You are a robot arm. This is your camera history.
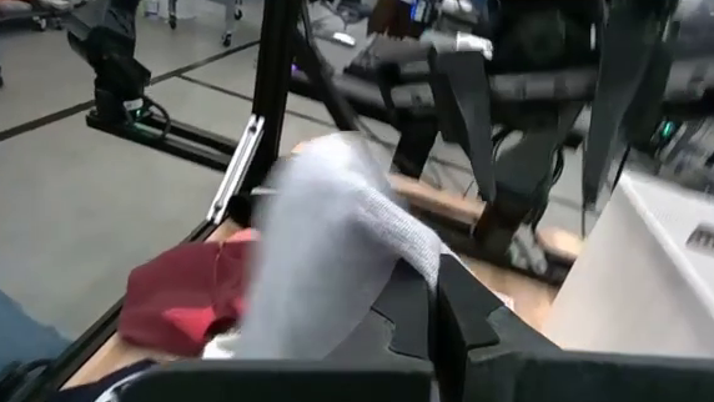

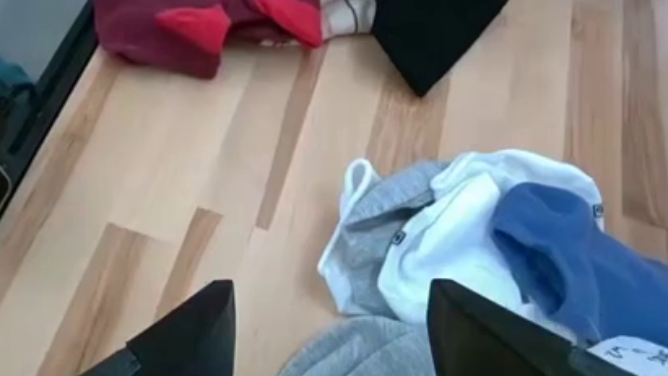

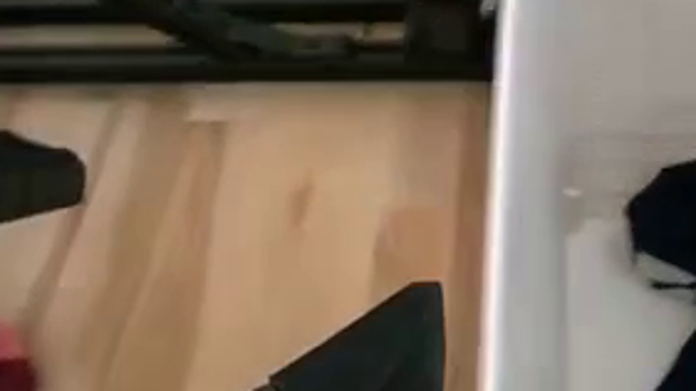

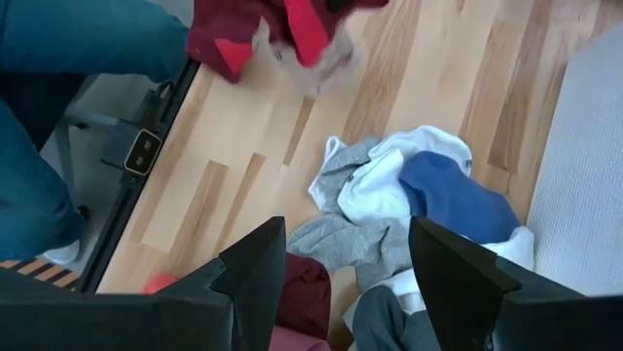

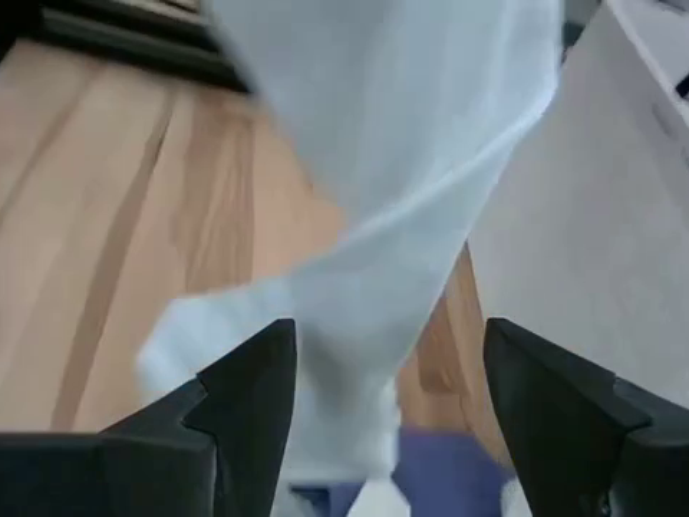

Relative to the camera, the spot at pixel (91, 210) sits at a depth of 0.341 m.
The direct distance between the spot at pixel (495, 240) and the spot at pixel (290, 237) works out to 0.170 m.
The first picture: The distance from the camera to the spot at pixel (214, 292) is 0.402 m.
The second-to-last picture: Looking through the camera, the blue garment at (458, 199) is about 0.327 m away.
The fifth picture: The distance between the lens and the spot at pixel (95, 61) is 0.430 m.
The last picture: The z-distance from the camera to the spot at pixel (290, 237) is 0.383 m.
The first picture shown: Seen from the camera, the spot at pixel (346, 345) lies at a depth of 0.063 m.
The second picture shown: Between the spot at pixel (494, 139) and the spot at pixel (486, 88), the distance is 0.042 m.
